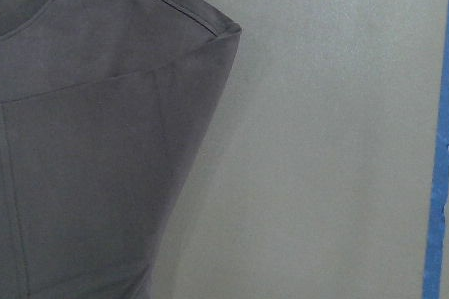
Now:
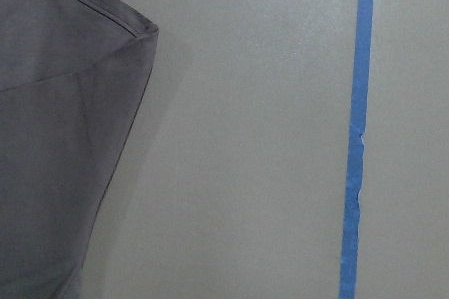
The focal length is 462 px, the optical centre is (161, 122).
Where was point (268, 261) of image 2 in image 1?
[347, 271]
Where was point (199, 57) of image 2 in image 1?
[279, 58]
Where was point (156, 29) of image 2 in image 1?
[238, 29]
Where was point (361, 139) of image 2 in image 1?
[448, 150]
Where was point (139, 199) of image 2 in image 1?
[213, 201]
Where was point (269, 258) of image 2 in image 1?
[348, 268]
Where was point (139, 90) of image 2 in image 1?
[217, 90]
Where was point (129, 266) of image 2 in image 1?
[202, 269]
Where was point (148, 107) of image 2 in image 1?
[225, 107]
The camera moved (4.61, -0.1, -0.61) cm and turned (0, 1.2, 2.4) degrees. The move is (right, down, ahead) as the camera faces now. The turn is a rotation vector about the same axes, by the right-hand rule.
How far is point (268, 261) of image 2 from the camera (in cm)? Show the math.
Match in image 1: (347, 271)
Lens distortion: small
Without the rotation = (347, 271) rotated by (0, -1.2, -2.4) degrees = (342, 262)
Shift in x = 342 − 268 = 74 px
Pixels from centre = 342 − 161 = 181 px
Depth = (focal length × move right − pixels from centre × move ahead) / shift = (462 × 4.61 − 181 × (-0.61)) / 74 = (2129.82 − (-110.41)) / 74 = 2240.23 / 74 = 30.3 cm
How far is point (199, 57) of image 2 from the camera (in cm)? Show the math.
Match in image 1: (279, 58)
Lens distortion: small
Without the rotation = (279, 58) rotated by (0, -1.2, -2.4) degrees = (266, 54)
Shift in x = 266 − 199 = 67 px
Pixels from centre = 266 − 161 = 105 px
Depth = (focal length × move right − pixels from centre × move ahead) / shift = (462 × 4.61 − 105 × (-0.61)) / 67 = (2129.82 − (-64.05)) / 67 = 2193.87 / 67 = 32.7 cm
